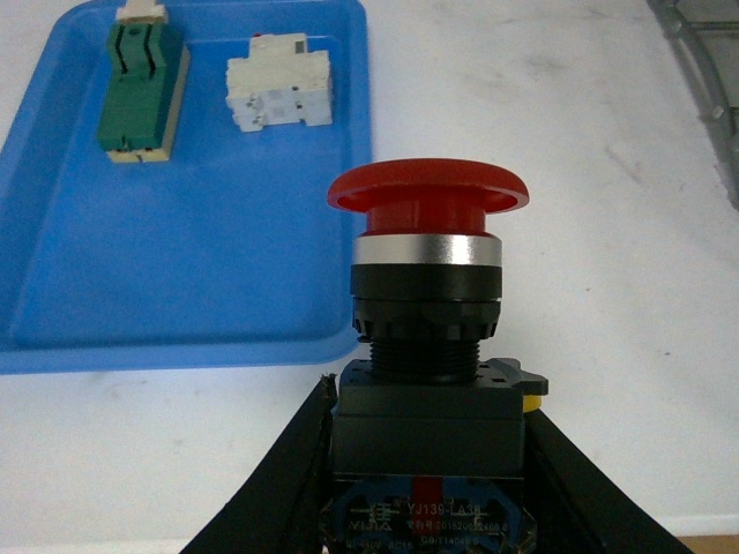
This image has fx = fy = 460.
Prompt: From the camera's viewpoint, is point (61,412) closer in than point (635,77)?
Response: Yes.

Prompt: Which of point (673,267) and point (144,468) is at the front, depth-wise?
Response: Point (144,468).

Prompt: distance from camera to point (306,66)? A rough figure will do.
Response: 355 millimetres.

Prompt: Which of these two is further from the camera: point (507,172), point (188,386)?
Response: Point (188,386).

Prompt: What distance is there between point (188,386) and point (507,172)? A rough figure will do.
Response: 263 millimetres.

